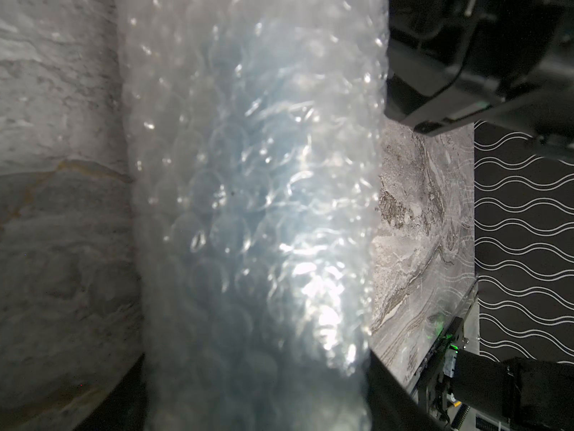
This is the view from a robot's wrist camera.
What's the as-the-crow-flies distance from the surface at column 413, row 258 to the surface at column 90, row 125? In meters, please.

0.313 meters

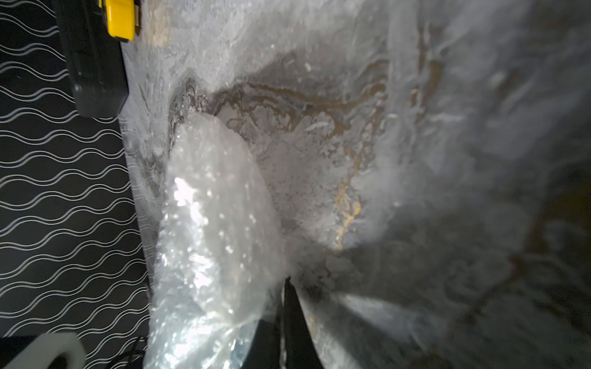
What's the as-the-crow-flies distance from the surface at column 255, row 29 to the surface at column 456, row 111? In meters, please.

0.086 meters

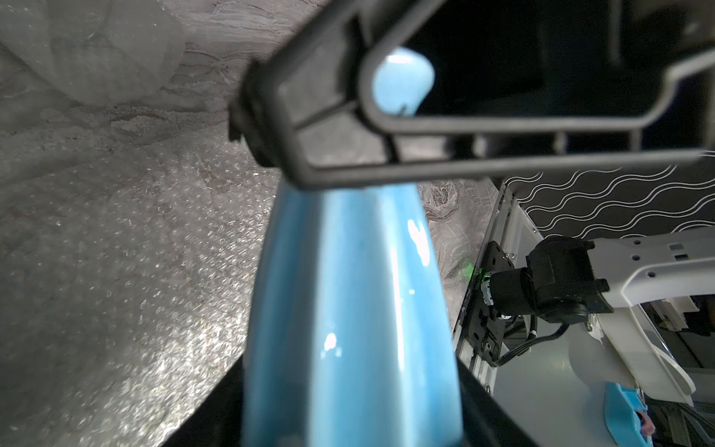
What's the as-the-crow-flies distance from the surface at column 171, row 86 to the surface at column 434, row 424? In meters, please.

0.324 meters

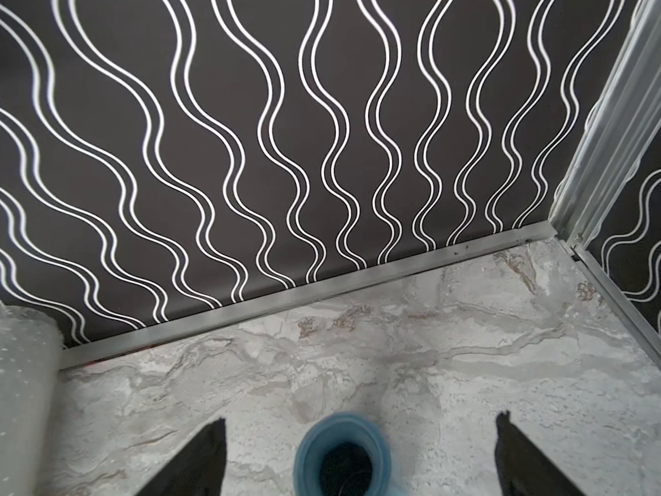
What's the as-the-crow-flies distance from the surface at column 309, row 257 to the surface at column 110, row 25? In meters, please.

0.215 meters

